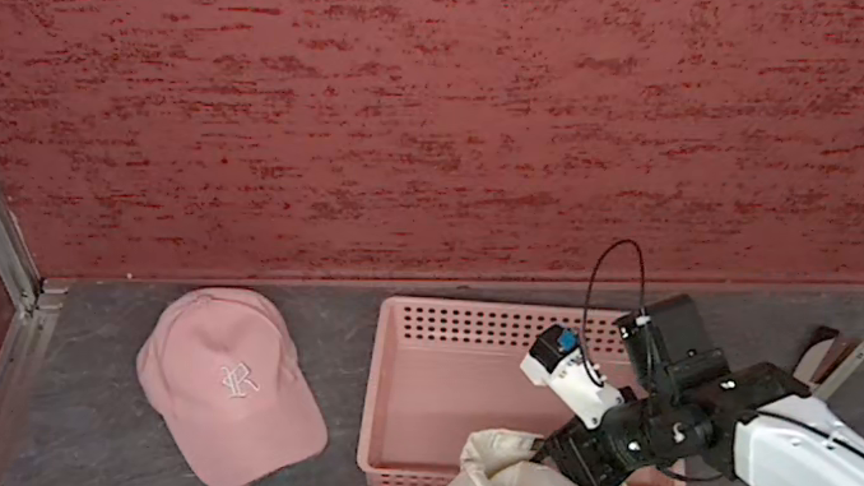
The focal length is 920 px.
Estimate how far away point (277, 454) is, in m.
1.05
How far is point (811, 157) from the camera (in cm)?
111.6
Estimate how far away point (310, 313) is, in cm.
120.9
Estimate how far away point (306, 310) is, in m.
1.21
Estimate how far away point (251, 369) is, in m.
1.04
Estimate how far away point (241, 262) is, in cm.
124.2
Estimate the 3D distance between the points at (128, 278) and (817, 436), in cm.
95.8
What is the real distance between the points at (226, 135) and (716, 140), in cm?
58.0
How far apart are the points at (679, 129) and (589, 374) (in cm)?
43.8
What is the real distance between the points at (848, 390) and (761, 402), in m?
0.57
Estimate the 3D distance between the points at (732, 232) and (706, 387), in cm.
60.6
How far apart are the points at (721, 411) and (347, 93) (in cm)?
60.0
